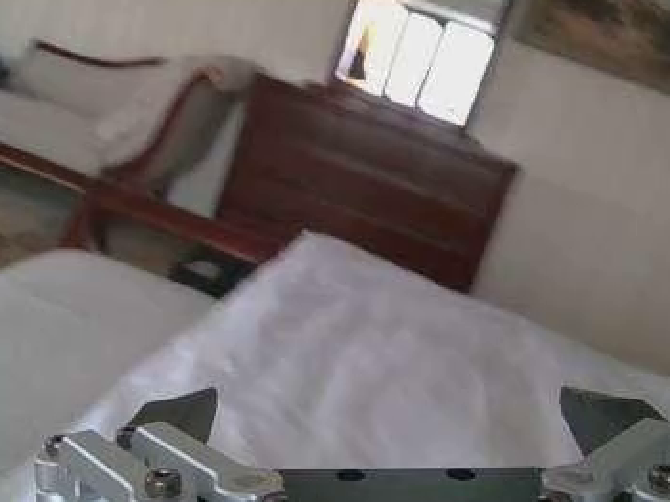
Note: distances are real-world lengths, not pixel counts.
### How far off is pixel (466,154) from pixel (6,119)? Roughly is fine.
1.9 metres or so.

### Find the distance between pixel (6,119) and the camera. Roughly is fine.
3.0 metres, roughly.

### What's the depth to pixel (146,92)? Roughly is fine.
Roughly 3.2 metres from the viewpoint.

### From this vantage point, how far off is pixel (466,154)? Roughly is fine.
Maybe 3.1 metres.

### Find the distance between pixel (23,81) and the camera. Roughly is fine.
That's 3.7 metres.

